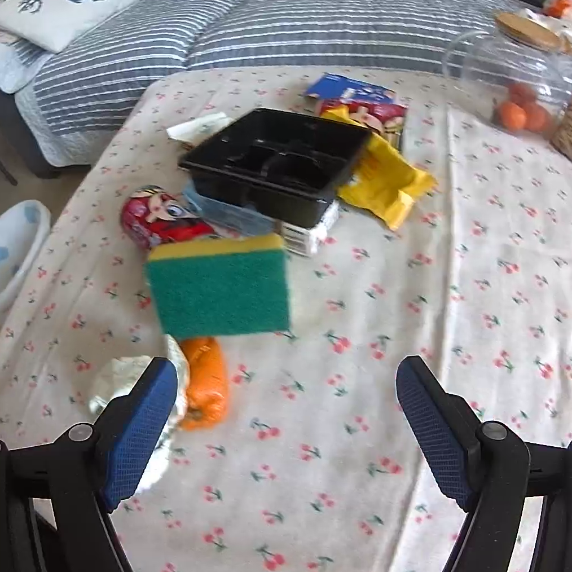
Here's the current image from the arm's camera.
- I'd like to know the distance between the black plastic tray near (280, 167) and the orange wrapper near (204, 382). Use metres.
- 0.159 m
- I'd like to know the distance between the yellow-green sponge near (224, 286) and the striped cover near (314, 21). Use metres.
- 0.459 m
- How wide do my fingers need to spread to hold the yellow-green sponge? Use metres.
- 0.086 m
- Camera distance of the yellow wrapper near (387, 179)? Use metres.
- 0.273 m
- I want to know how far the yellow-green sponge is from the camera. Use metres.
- 0.208 m
